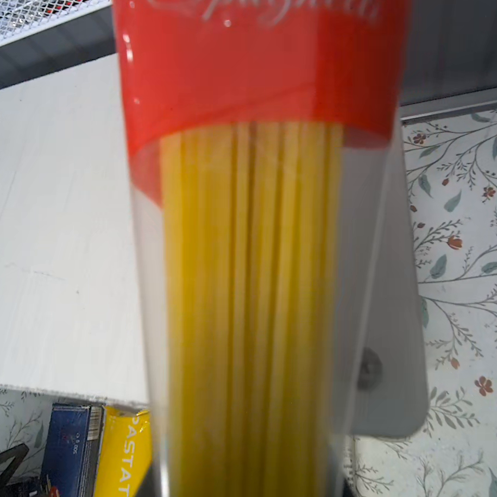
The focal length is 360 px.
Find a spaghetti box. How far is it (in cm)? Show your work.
Location: (75, 428)
Edges: (41, 472), (94, 481)
Span in pixels = sqrt((94 - 41)**2 + (481 - 472)**2) = 54 px
True span ~ 7.5 cm
Depth = focal length * true span / span in pixels = 360 * 7.5 / 54 = 50.0 cm
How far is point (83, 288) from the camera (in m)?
0.184
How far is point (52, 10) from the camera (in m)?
0.288
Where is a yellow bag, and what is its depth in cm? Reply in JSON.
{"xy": [125, 453], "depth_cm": 47.9}
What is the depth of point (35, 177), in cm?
23.3
